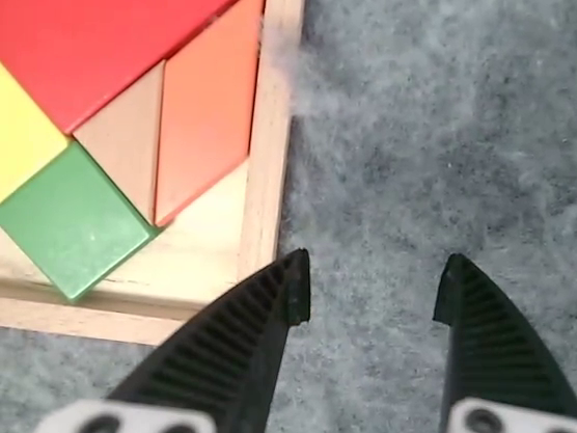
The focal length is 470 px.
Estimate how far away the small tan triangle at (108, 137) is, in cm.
14.5
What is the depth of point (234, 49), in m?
0.143
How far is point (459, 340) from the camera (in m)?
0.096
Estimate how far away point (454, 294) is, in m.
0.113
